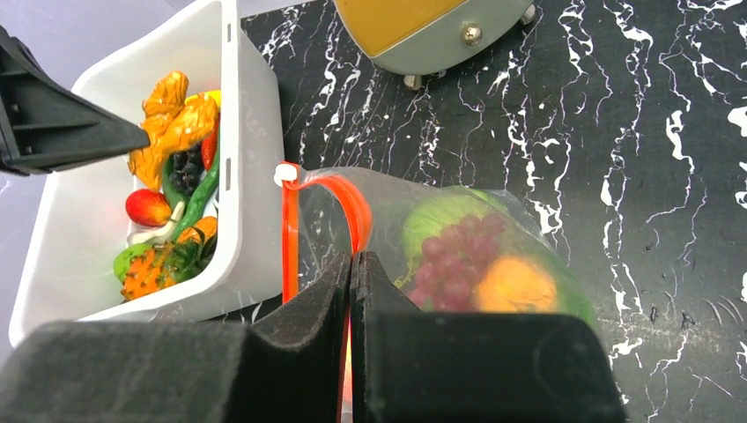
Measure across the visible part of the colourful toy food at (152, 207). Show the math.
Real size ≈ 6.2 cm
Edges: (125, 207), (169, 207)
Apparent size = 169 - 125 = 44 px
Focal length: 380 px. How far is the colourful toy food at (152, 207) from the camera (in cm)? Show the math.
Distance from the camera = focal length × real size / apparent size = 380 × 6.2 / 44 = 53.5 cm
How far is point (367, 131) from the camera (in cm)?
50.6
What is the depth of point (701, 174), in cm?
33.5
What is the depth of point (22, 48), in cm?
27.6
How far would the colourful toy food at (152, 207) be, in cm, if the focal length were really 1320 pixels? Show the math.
Distance from the camera = focal length × real size / apparent size = 1320 × 6.2 / 44 = 186.0 cm
